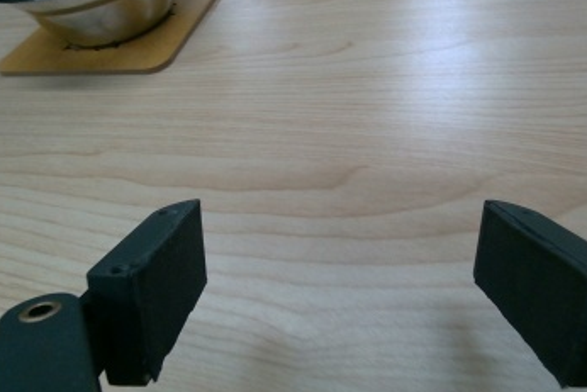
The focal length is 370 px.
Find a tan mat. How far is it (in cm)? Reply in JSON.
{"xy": [128, 53], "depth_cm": 24.3}
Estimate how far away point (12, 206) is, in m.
0.177
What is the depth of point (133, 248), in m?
0.071
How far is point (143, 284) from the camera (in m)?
0.065
